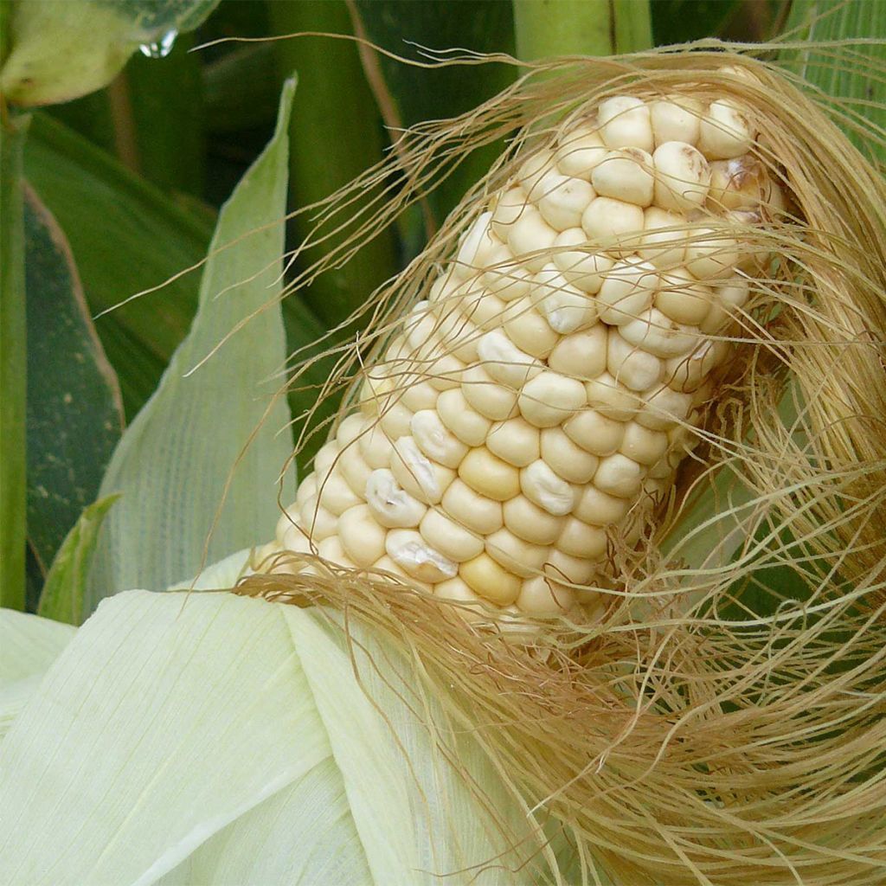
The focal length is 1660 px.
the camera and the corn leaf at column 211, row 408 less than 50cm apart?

yes

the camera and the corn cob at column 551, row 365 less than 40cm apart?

yes

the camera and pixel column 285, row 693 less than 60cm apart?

yes

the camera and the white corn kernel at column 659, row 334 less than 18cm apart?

no

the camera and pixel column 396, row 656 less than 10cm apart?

no

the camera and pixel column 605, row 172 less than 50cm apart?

yes

